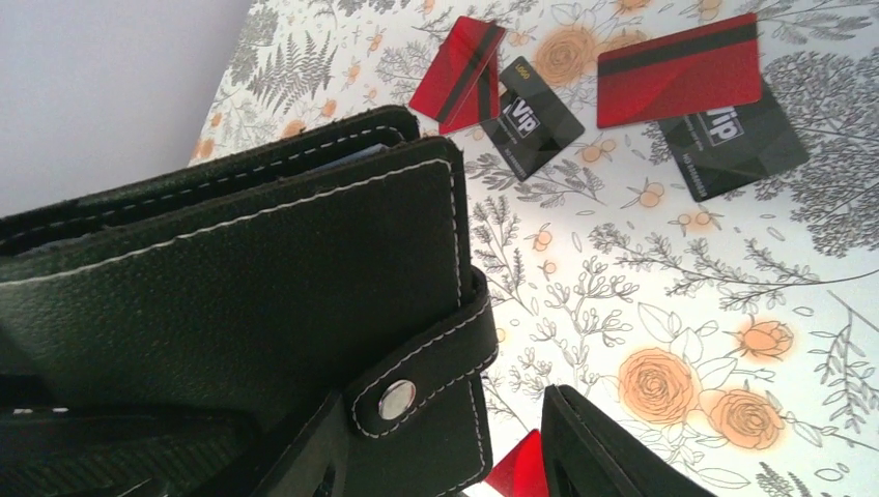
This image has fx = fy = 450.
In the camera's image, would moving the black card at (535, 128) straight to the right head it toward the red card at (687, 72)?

yes

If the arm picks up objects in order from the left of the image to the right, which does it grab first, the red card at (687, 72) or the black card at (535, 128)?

the black card

